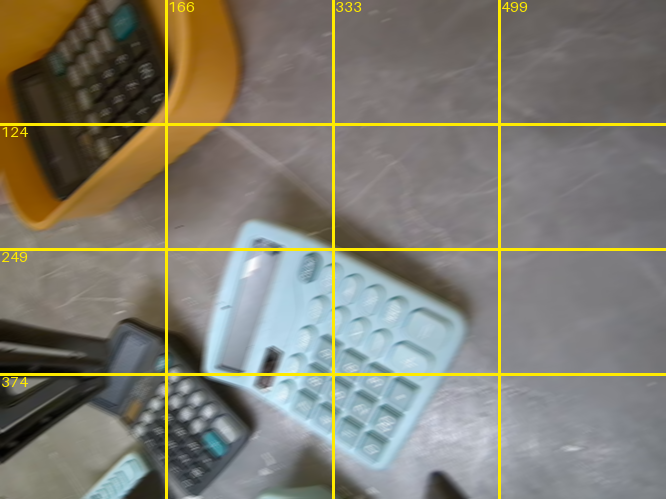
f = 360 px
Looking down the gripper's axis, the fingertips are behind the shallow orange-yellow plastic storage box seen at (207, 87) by 189 millimetres.
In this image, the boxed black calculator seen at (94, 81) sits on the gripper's left.
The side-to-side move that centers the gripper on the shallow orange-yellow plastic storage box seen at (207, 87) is 52 millimetres to the left.
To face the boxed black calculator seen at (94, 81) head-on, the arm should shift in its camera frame up.
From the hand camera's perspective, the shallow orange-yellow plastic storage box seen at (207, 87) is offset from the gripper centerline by 91 millimetres up.
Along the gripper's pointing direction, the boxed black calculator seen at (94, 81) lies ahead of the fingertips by 280 millimetres.
